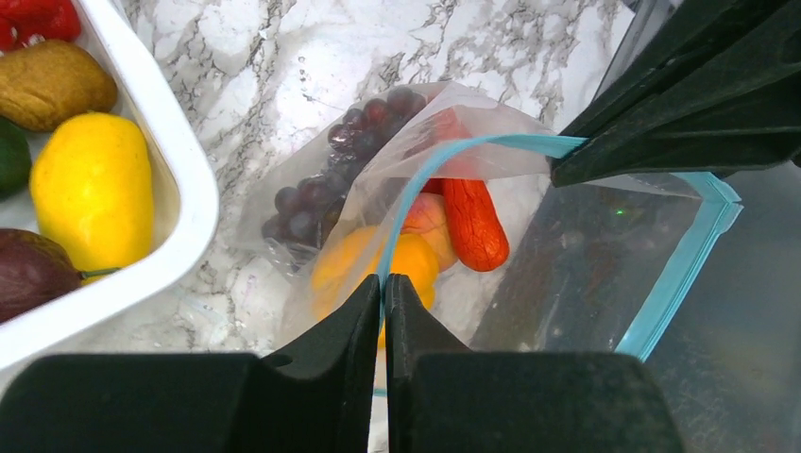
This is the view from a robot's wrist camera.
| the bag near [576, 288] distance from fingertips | 34 cm |
